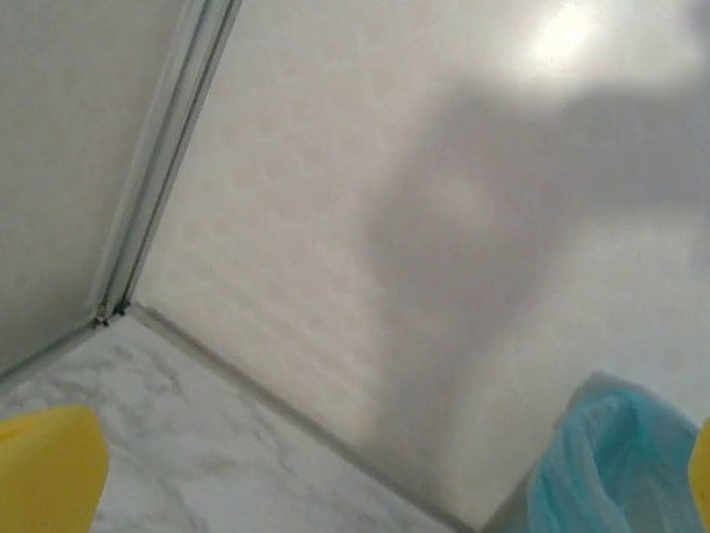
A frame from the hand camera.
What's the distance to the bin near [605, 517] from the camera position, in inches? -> 15.3 in.
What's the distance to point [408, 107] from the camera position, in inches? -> 21.8 in.
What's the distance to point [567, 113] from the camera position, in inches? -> 19.7 in.
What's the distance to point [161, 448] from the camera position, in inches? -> 24.4 in.
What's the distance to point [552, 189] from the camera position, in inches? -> 20.8 in.
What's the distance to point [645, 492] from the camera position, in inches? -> 22.3 in.
